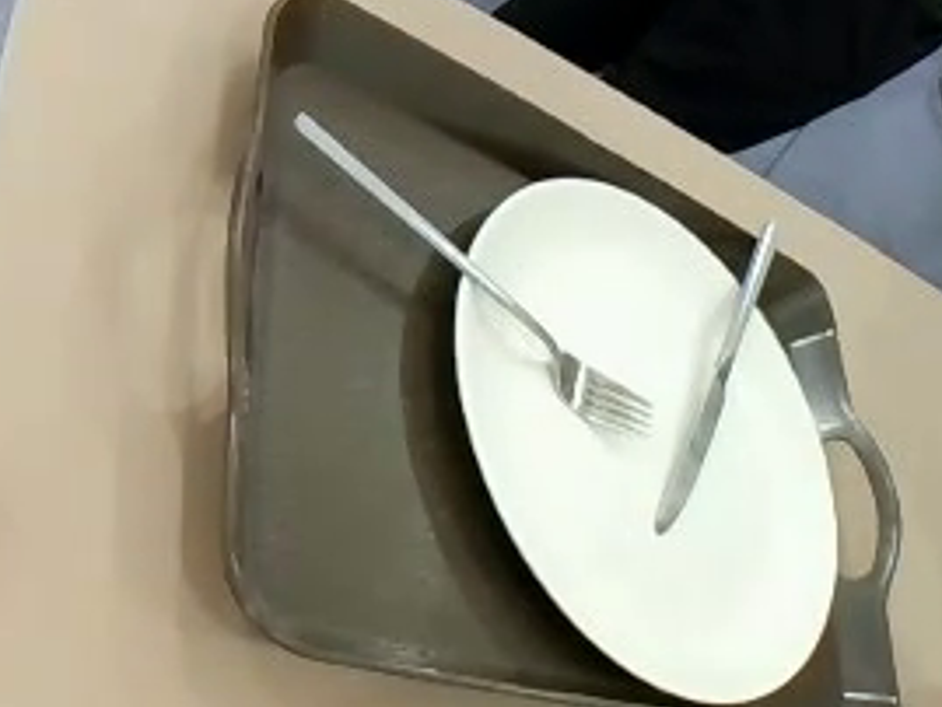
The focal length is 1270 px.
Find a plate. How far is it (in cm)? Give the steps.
Pixel: (712, 607)
Edge pixels: (529, 187), (763, 696)
Apparent span = √((763 − 529)² + (696 − 187)²) = 560 px
True span ≈ 25.2 cm
Distance = focal length × true span ÷ apparent span = 1270 × 25.2 ÷ 560 = 57.1 cm
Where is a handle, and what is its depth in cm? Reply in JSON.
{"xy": [323, 141], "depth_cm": 48.1}
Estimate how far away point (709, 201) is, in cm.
72.8
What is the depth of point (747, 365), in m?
0.66
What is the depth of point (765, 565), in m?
0.61
